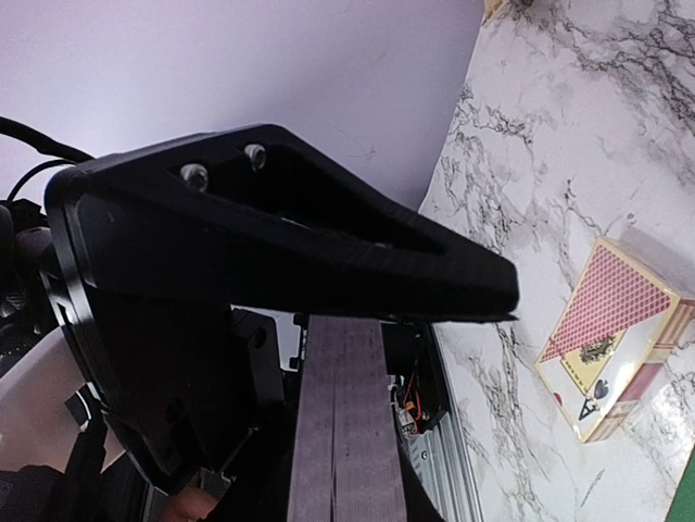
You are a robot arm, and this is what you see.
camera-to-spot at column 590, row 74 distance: 19 cm
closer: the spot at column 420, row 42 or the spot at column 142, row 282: the spot at column 142, row 282
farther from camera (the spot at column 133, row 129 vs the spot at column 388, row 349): the spot at column 133, row 129
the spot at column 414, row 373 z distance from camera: 42 cm
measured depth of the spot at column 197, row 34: 40 cm
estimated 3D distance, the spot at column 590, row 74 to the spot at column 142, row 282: 28 cm
